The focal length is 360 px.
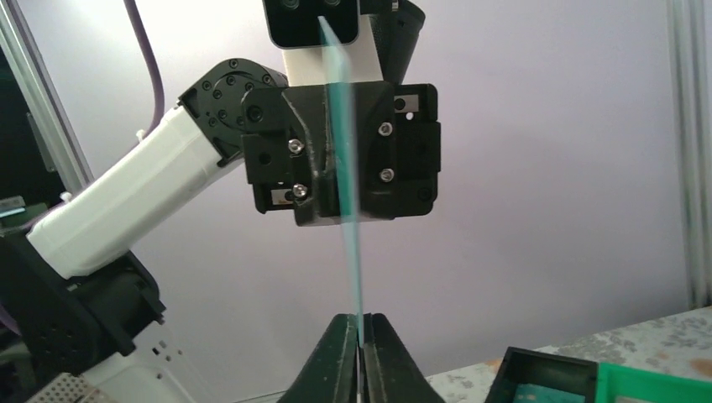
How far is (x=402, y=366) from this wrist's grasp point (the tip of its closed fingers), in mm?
33

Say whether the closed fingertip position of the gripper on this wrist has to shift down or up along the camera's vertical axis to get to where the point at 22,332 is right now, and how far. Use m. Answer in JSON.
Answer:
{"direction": "down", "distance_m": 0.073}

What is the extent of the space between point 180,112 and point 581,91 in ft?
2.001

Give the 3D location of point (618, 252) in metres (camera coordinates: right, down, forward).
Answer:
(0.483, 0.088, 0.661)

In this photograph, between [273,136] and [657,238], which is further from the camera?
[657,238]

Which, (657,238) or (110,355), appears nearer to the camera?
(110,355)

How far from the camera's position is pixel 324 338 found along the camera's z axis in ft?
0.249

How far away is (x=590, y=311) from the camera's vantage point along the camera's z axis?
688 millimetres

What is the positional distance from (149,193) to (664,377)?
0.609 meters

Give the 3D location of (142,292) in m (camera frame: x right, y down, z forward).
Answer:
(-0.208, 0.085, 0.345)

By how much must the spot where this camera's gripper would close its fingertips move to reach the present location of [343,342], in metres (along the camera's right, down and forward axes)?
(-0.005, -0.005, -0.021)

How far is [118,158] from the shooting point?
0.605m

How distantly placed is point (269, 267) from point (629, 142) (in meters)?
0.664

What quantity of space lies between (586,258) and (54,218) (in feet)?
2.529

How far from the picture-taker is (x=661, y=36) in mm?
572

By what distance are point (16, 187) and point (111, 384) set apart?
0.701 meters

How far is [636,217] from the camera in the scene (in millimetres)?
645

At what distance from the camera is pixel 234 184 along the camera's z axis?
0.612 m

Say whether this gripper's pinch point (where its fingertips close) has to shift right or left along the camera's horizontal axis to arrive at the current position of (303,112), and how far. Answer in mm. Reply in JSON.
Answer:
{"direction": "left", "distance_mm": 23}

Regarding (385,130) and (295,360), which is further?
(295,360)

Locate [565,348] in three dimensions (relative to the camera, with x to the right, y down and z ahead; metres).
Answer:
(0.369, 0.255, 0.633)

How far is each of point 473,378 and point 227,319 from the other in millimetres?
456

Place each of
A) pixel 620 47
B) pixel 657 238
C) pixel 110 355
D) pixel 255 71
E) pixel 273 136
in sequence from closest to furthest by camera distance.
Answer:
pixel 273 136 < pixel 255 71 < pixel 110 355 < pixel 620 47 < pixel 657 238

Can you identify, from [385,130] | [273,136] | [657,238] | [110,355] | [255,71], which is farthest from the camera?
[657,238]

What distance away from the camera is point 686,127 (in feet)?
1.965

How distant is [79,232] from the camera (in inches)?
11.31

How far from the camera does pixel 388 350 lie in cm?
7.0
